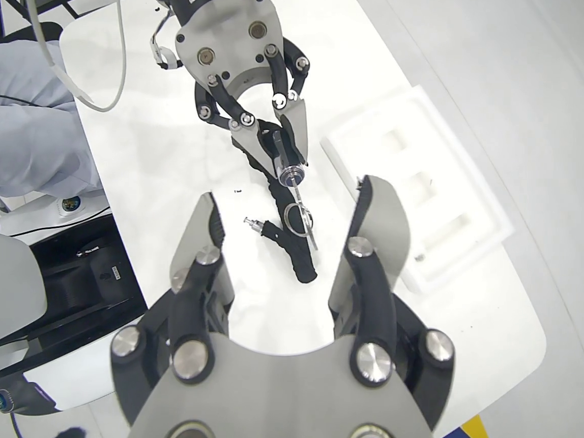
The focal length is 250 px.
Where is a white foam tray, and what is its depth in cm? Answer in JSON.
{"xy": [399, 140], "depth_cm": 42.2}
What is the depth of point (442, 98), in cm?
115.0
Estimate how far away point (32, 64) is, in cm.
51.4
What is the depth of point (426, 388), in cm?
6.1
